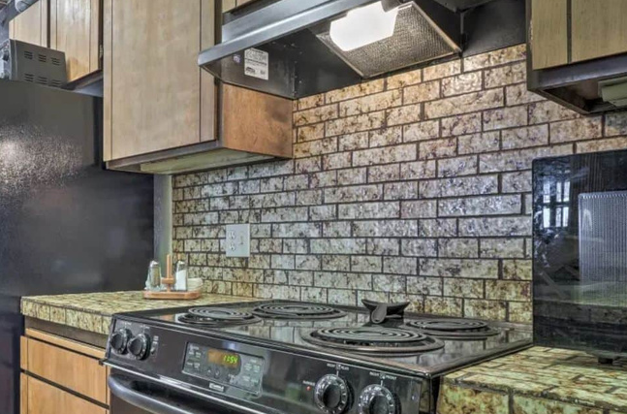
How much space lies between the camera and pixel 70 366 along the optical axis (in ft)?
5.81

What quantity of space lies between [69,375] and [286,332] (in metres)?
0.91

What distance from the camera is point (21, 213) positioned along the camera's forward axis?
2049mm

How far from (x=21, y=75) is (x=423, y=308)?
1.84m

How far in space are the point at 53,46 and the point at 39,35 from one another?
20 cm

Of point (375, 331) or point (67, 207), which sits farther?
point (67, 207)

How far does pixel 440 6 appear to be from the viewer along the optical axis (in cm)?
156

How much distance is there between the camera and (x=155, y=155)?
6.80 feet

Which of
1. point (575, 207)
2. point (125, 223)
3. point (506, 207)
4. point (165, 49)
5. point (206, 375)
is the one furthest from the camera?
point (125, 223)

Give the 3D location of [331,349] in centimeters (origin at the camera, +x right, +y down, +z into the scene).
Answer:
(3, 27, 108)

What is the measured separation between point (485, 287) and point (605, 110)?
516 mm

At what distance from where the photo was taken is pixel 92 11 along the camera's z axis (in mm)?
2381

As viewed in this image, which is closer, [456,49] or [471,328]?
[471,328]

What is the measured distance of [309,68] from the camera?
195 centimetres

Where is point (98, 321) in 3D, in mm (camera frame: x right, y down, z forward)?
(-657, 349, 1679)

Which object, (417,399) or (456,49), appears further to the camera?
(456,49)

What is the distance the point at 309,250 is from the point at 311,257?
2 centimetres

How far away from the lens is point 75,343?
1775mm

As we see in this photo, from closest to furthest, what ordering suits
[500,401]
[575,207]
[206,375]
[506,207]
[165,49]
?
1. [500,401]
2. [575,207]
3. [206,375]
4. [506,207]
5. [165,49]

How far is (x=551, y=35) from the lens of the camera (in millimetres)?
1169

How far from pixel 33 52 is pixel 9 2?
1783 mm

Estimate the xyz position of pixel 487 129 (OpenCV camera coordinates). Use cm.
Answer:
(47, -21, 162)

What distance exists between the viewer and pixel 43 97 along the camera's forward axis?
217 cm
